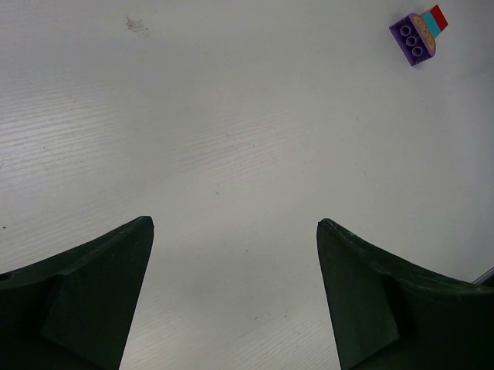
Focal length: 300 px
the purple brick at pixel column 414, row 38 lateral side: right
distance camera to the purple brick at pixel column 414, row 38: 15.2 inches
